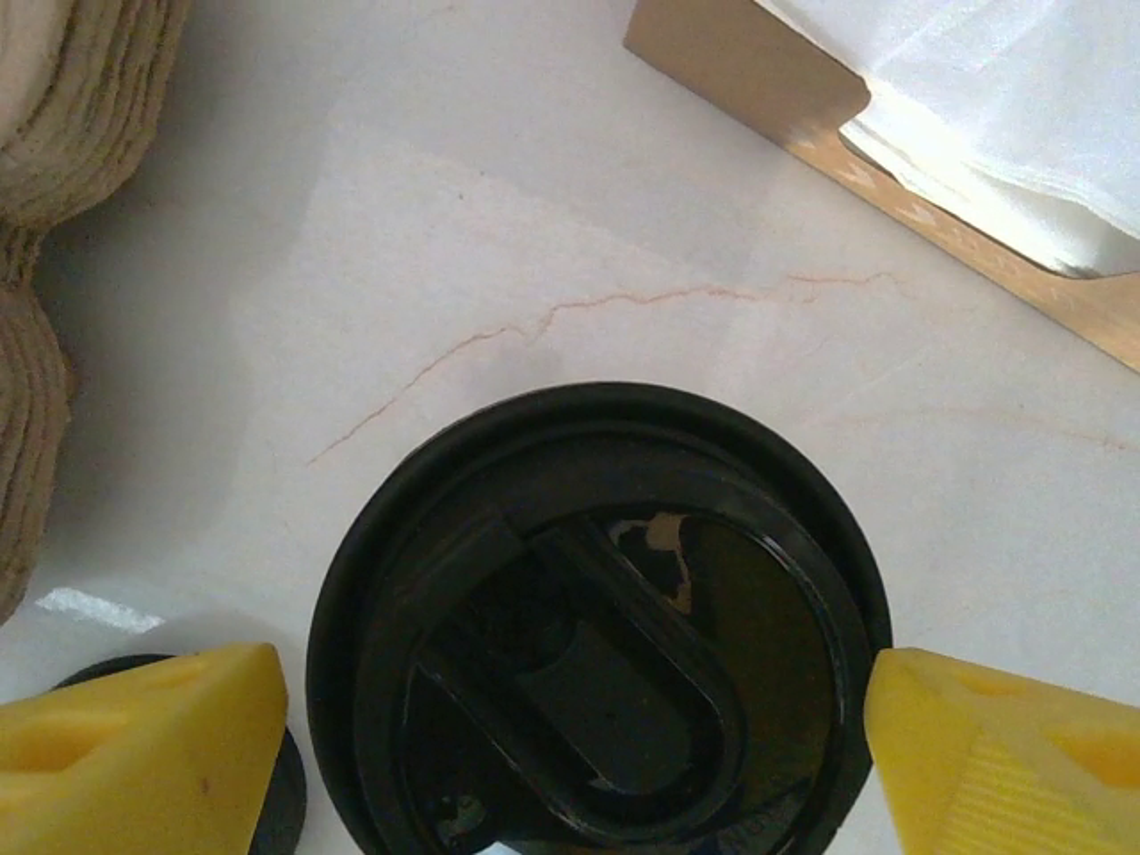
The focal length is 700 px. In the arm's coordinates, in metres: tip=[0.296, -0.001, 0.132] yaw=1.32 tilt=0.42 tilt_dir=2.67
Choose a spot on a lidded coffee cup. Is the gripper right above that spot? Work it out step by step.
Lidded coffee cup: pixel (597, 659)
Spot straight below the gripper: (576, 677)
Offset right in the image: about 0.002 m
Offset up in the image: about 0.004 m
Image right, in the arm's axes = (cos(yaw), sin(yaw)) = (cos(1.32), sin(1.32)) = (0.248, 0.969)
Image up, in the arm's axes = (-sin(yaw), cos(yaw)) = (-0.969, 0.248)
Move = offset right * image right + offset up * image up = 0.002 * (0.248, 0.969) + 0.004 * (-0.969, 0.248) = (-0.003, 0.003) m
New position = tip + move = (0.296, -0.001) + (-0.003, 0.003) = (0.293, 0.002) m
Length of the move = sqrt((-0.003)^2 + 0.003^2) = 0.004 m
Lined up (within 0.02 m)? 0.004 < 0.02, so yes
